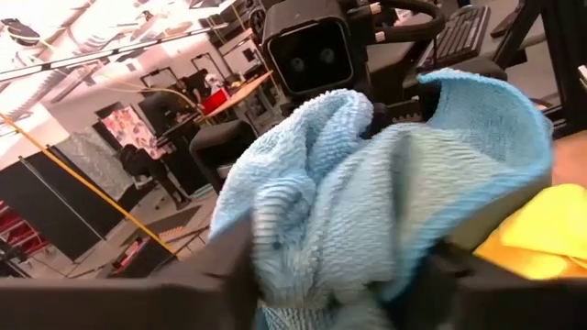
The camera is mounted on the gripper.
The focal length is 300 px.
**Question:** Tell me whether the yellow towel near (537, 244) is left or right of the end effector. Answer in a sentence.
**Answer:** Relative to my fingers, the yellow towel near (537, 244) is on my right.

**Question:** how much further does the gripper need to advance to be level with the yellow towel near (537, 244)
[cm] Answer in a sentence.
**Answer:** Counting only the direction the gripper points, the yellow towel near (537, 244) is ahead of the jaw tips by 17.1 cm.

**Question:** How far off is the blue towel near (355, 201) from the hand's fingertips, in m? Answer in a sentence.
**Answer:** The distance separating the blue towel near (355, 201) from the fingertips is 0.029 m.

